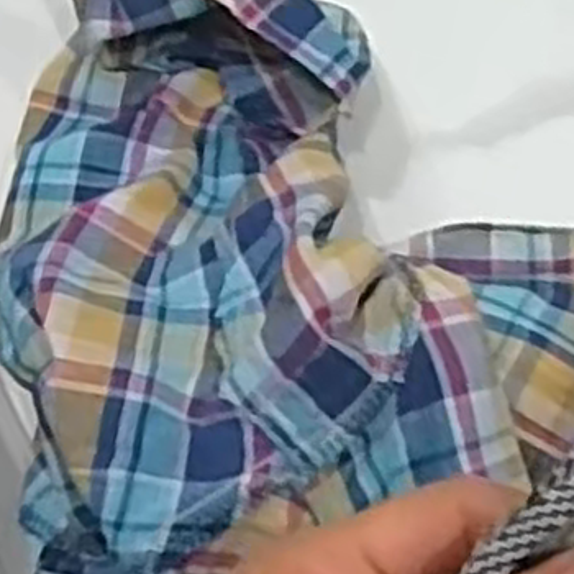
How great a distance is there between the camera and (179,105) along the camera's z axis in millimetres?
509

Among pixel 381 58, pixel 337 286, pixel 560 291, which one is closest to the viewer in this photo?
pixel 337 286

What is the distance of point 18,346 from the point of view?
0.413 m

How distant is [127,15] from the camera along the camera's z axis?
47.4 centimetres

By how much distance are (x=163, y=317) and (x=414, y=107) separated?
0.185 meters

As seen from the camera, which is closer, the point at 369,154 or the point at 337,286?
the point at 337,286

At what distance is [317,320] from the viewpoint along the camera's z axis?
367 millimetres

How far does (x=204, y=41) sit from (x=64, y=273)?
0.491ft

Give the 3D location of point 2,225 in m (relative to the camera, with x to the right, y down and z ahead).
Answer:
(-0.114, -0.025, 0.480)

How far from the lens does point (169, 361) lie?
1.283ft

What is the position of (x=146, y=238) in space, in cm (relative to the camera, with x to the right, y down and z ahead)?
(-5.3, -1.8, 45.1)

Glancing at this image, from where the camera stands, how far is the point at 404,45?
1.796 ft

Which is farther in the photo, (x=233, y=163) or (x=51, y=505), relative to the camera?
(x=233, y=163)

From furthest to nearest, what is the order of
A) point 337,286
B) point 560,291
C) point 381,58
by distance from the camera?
point 381,58, point 560,291, point 337,286

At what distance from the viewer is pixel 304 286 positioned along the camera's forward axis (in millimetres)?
370

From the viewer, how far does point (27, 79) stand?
1.713ft

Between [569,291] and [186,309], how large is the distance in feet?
0.530

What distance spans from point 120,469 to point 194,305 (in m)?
0.071

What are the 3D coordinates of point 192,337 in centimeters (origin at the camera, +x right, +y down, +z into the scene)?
(-3.1, 1.6, 40.1)

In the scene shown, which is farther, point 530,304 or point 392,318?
point 530,304

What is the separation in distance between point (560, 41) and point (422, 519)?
38.5cm

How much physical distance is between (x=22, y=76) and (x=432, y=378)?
0.798 ft

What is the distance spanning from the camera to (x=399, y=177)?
1.680 ft
